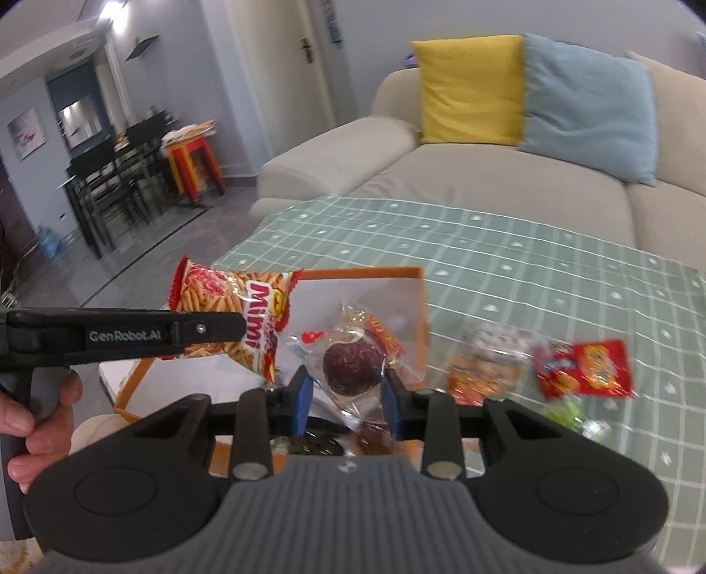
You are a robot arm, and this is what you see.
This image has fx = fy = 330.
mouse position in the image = Not in the image
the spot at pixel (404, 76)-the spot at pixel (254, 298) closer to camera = The spot at pixel (254, 298)
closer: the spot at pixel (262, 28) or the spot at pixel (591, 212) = The spot at pixel (591, 212)
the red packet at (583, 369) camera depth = 0.288 m
